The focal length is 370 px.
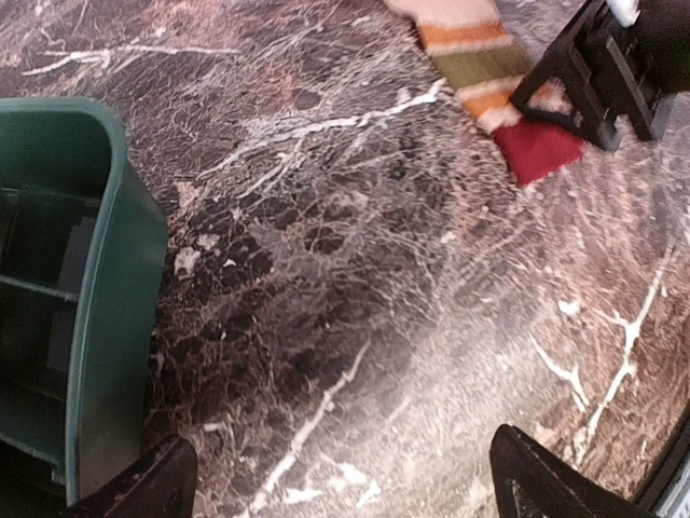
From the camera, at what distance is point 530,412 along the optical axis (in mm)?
182

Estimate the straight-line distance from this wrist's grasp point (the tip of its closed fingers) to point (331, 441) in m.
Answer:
0.08

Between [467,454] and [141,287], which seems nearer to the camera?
[141,287]

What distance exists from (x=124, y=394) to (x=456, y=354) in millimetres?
158

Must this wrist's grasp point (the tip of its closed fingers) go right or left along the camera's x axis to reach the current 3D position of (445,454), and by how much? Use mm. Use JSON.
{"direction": "right", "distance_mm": 56}

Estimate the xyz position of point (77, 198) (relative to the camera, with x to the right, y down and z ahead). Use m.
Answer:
(-0.143, -0.034, 0.168)

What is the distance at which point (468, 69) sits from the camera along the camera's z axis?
21.6 cm

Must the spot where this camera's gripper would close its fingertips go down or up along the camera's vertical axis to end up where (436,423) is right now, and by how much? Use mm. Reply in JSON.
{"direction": "down", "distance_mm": 31}

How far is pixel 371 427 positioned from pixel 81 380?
135mm

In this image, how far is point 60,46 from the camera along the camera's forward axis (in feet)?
0.61

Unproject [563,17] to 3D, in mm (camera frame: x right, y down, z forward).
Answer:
(218, -232, 255)

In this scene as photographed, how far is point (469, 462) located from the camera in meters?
0.17

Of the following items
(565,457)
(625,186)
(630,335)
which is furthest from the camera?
(625,186)

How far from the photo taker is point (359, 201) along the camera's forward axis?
191mm

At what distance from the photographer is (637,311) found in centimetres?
20.5

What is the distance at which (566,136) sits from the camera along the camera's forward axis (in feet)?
0.69

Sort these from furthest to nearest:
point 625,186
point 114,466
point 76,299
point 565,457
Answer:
point 625,186 > point 565,457 > point 76,299 > point 114,466

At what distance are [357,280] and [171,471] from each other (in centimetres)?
12.6

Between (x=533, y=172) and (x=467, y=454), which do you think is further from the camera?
(x=533, y=172)

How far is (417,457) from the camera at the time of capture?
0.560 ft

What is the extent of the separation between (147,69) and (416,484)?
28.8cm

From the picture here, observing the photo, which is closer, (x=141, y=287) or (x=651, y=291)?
(x=141, y=287)

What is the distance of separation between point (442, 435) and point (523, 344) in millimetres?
69

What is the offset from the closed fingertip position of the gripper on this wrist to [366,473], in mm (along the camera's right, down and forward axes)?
(13, 54, 74)

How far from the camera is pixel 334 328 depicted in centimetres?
17.8

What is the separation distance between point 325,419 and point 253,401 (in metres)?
0.04

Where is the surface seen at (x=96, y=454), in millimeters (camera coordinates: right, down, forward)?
(-78, 64, 92)
